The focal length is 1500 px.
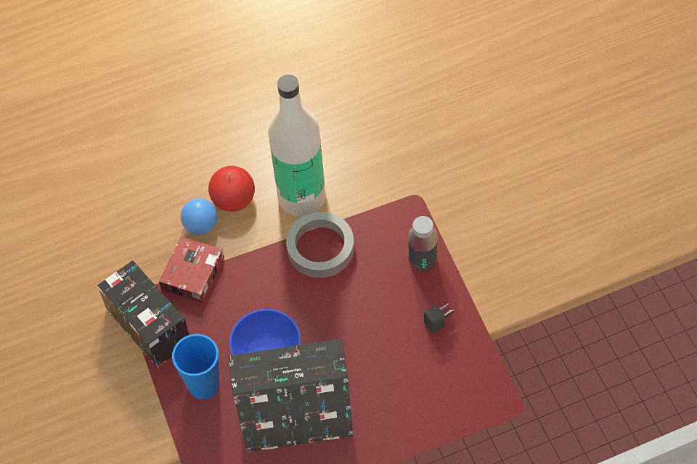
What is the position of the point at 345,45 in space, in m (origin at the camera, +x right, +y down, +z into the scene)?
(-0.004, -0.314, 2.522)

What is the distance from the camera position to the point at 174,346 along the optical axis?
83.99 inches

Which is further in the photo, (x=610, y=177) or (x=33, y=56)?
(x=33, y=56)

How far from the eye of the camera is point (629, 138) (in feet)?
7.892

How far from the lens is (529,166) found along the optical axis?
238.6cm

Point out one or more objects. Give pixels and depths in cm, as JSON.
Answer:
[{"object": "box", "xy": [192, 269], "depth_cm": 228.2}]

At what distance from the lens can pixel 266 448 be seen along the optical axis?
84.78 inches

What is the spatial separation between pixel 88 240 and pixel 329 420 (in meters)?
0.516

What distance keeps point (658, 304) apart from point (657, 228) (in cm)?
72.6

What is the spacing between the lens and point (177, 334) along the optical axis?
220.2 centimetres

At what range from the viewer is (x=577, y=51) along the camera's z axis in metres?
2.498

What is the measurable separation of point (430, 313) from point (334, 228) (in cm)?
22.4

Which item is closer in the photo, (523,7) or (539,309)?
(539,309)

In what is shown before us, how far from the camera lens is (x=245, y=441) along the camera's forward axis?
2.122 meters

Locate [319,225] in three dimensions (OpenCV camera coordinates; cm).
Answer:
(-4.6, -1.0, 233.9)

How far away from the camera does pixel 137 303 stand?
2197 millimetres

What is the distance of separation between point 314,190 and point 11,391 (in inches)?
21.39

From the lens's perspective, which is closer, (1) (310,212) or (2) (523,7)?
(1) (310,212)
